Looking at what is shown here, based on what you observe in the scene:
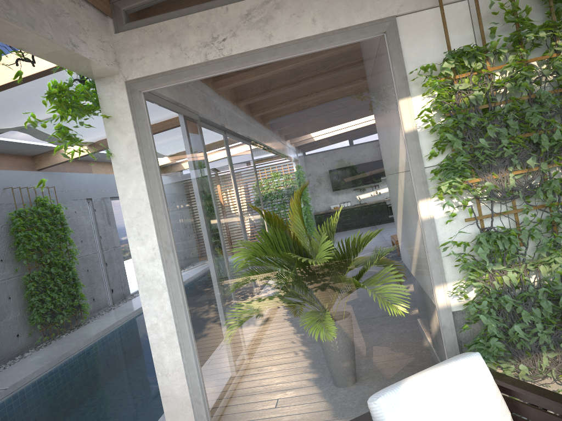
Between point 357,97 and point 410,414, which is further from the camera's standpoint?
point 357,97

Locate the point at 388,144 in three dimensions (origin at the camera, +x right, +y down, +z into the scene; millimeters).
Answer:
(691, -426, 3133)

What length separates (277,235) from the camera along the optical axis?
10.7 ft

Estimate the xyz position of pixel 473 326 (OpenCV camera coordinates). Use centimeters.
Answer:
(125, 76, 317)

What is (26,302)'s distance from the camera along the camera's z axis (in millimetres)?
8213

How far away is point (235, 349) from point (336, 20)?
2.28 meters

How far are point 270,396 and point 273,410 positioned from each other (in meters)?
0.10

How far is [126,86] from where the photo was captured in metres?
3.30

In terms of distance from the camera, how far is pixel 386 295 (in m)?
3.19

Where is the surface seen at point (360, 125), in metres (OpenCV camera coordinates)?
(0.52, -0.55, 3.15)

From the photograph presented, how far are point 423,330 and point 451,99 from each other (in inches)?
57.9

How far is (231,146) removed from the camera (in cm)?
327

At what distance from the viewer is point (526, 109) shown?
9.40 feet

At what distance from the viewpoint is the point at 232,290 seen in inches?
131

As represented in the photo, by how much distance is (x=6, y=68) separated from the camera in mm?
4773

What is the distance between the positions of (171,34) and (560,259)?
9.17 ft

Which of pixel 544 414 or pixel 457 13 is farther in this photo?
pixel 457 13

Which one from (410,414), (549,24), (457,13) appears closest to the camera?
(410,414)

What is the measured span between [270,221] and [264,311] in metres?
0.61

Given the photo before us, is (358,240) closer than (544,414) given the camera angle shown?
No

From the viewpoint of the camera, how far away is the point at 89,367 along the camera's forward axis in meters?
6.60

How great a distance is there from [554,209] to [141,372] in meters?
4.92

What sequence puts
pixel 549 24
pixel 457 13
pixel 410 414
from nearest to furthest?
pixel 410 414 → pixel 549 24 → pixel 457 13
